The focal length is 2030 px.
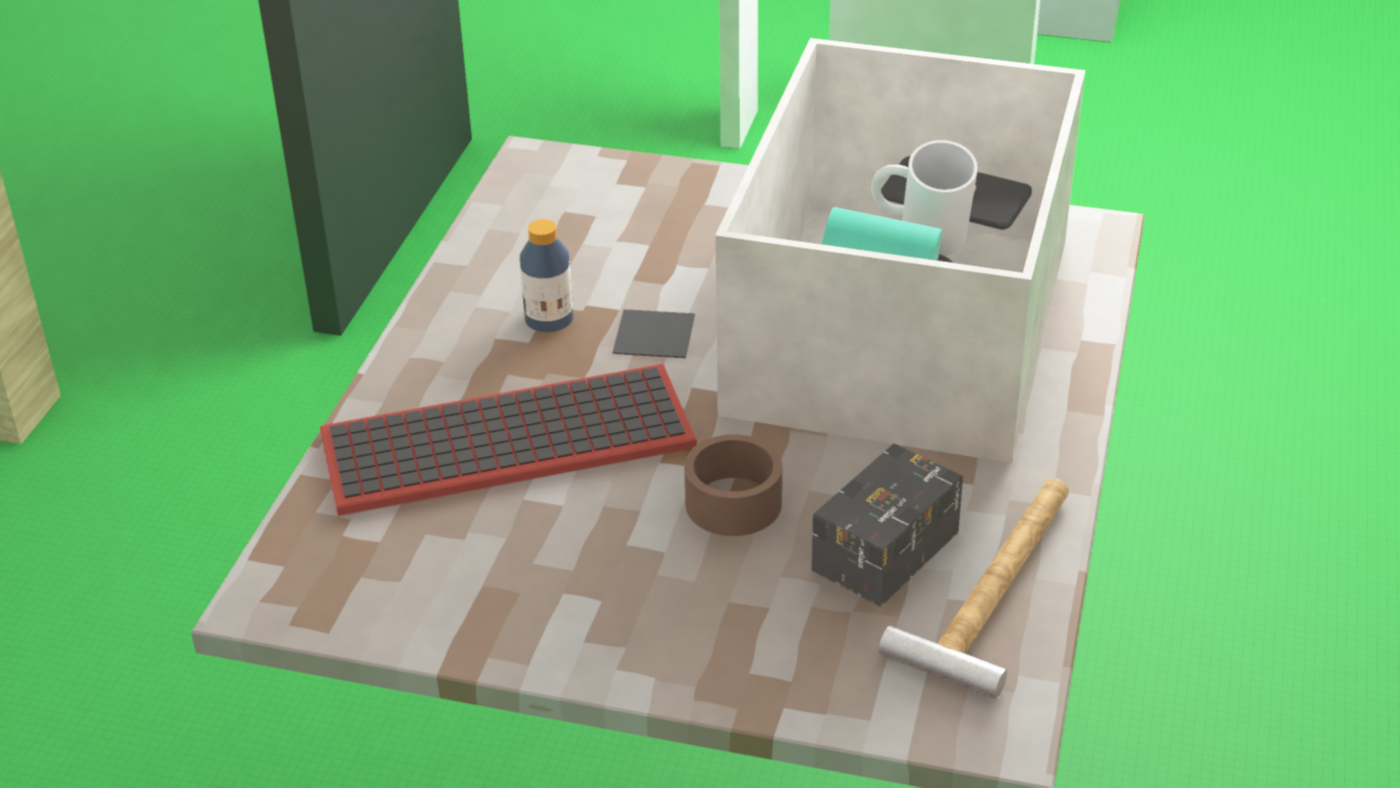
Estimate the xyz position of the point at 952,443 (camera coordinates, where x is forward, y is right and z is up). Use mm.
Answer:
(2002, 249, -49)

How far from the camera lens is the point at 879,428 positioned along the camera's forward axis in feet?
6.613

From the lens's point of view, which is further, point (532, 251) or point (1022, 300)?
point (532, 251)

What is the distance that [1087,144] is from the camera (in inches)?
145.63

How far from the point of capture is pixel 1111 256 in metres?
2.275

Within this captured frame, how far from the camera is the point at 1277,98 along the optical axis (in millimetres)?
3818

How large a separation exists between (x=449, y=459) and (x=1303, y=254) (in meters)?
1.924

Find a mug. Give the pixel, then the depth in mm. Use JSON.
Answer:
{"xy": [935, 190], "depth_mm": 2066}

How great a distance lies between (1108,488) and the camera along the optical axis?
2.949 m

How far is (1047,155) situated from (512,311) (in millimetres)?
611

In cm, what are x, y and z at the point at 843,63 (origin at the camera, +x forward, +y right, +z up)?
(222.6, 15.7, 36.3)

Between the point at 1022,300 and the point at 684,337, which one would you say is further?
the point at 684,337

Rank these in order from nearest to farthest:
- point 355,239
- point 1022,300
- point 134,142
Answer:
point 1022,300
point 355,239
point 134,142

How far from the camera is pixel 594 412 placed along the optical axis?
204.4 cm

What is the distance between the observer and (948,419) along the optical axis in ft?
6.514

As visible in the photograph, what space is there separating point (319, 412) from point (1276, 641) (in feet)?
4.746

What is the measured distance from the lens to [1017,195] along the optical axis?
85.35 inches

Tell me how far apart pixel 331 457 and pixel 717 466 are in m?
0.381
